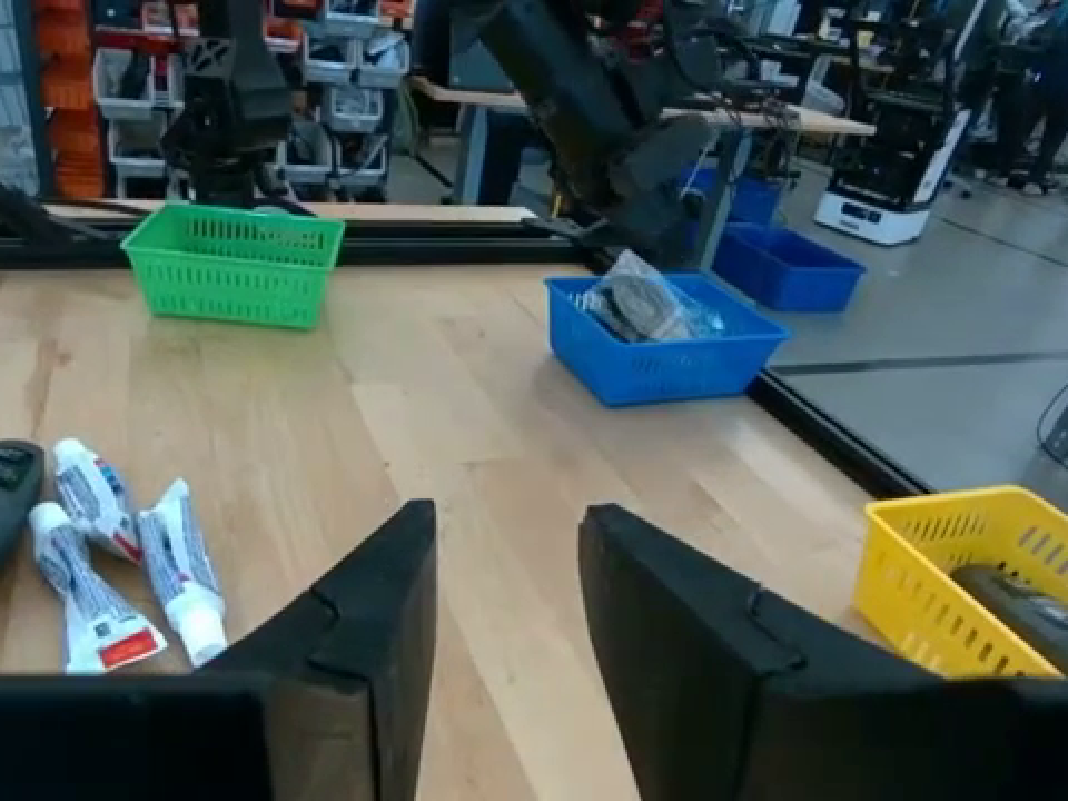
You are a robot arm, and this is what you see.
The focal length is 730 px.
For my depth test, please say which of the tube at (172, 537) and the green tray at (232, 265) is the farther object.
The green tray
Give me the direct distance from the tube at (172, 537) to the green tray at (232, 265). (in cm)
24.7 cm
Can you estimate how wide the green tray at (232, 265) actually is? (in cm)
14.0 cm
